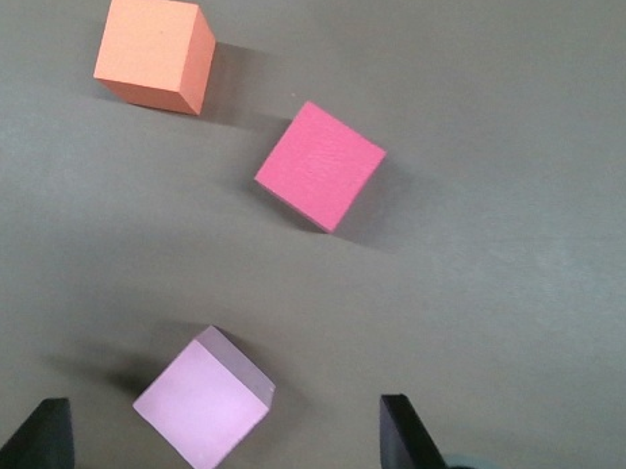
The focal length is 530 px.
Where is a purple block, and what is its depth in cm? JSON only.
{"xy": [211, 395], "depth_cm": 32.1}
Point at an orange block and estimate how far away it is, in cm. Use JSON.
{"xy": [154, 60], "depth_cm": 33.8}
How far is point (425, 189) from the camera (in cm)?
37.6
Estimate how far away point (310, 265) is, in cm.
38.0
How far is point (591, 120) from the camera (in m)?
0.367
